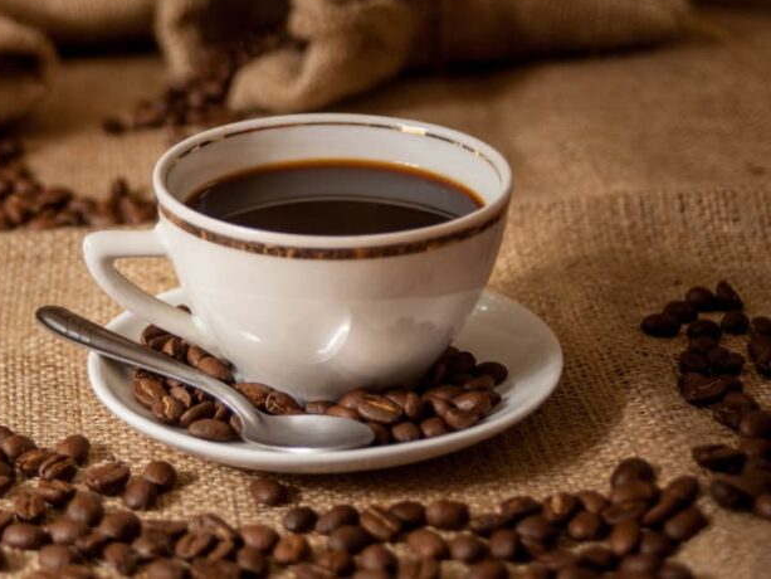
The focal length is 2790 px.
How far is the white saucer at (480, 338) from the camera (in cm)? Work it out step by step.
Endpoints: (107, 409), (559, 340)
Physical size ≈ 11.9 cm
Size in the image = sqrt((559 - 107)^2 + (409 - 340)^2) = 457 px
Distance = focal length * physical size / size in the image = 2790 * 11.9 / 457 = 72.6 cm
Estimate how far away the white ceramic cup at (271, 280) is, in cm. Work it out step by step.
Endpoints: (82, 250), (500, 250)
Physical size ≈ 10.8 cm
Size in the image = 500 - 82 = 418 px
Distance = focal length * physical size / size in the image = 2790 * 10.8 / 418 = 72.1 cm
